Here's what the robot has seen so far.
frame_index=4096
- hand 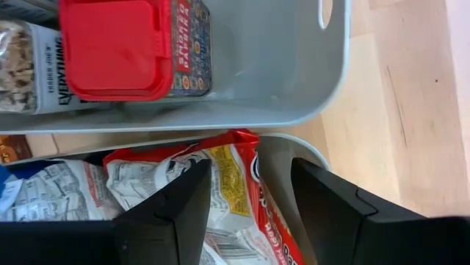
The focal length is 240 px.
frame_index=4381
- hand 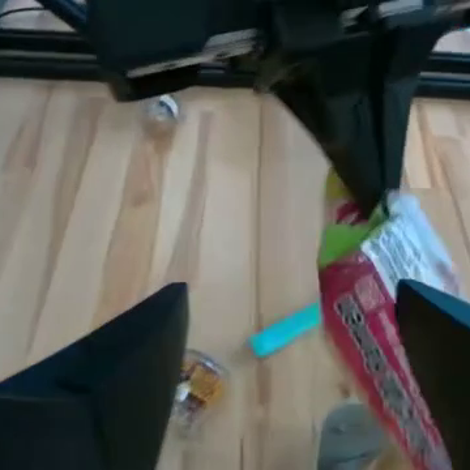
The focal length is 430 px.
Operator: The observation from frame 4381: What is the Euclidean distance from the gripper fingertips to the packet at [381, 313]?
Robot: 5.2 cm
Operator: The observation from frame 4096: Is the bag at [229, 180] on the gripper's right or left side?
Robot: left
